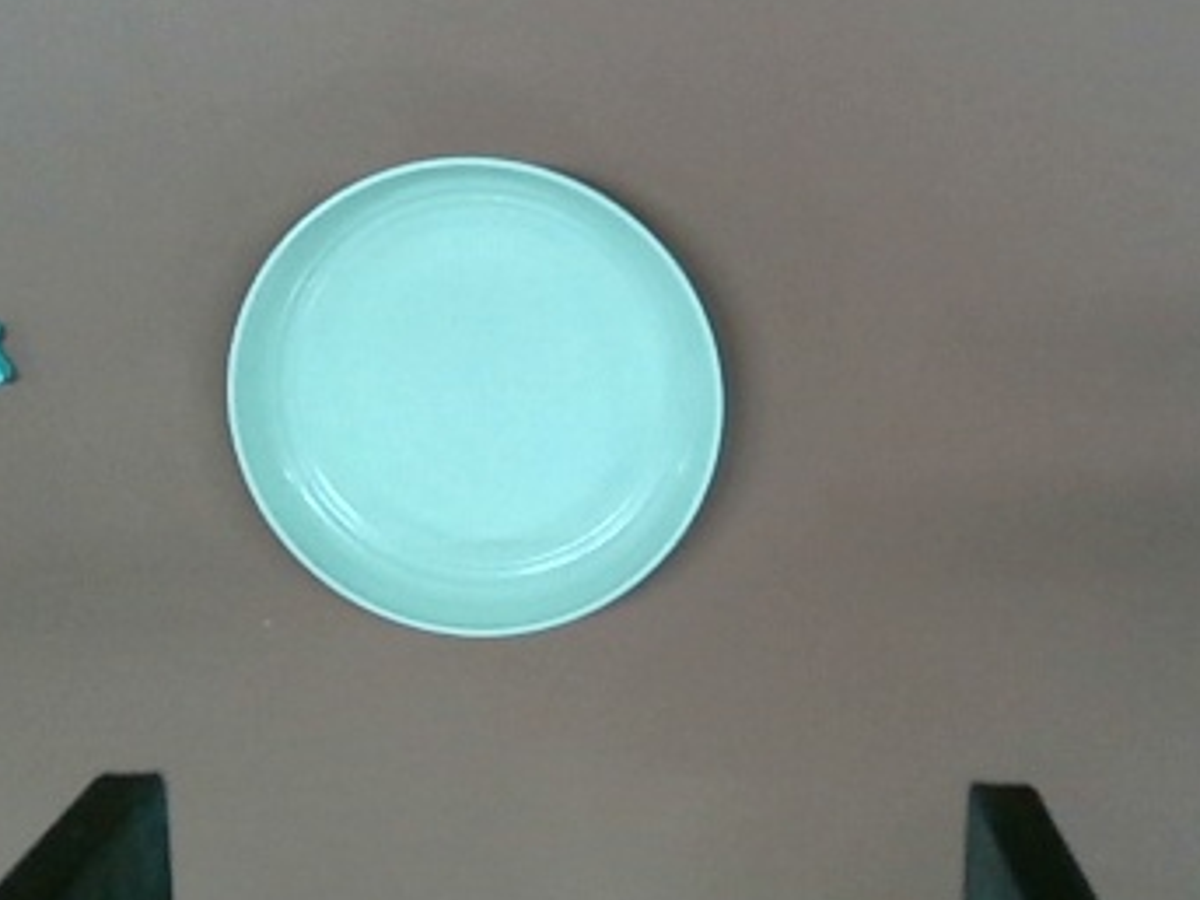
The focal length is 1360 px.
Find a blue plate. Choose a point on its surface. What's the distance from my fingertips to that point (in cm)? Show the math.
Where the fingertips would meet: pixel (580, 814), depth ~ 16.4 cm
Blue plate: pixel (470, 369), depth ~ 56.0 cm
Forward = object depth - fingertip depth = 56.0 - 16.4 = 39.6 cm
Right of the fingertips ~ -7.1 cm
Down from the fingertips ~ -4.0 cm
Distance = sqrt(forward**2 + right**2 + down**2) = sqrt(39.6**2 + (-7.1)**2 + (-4.0)**2) = 40.4 cm
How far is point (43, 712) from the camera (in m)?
0.60
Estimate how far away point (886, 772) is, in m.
0.60
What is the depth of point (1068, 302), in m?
0.56
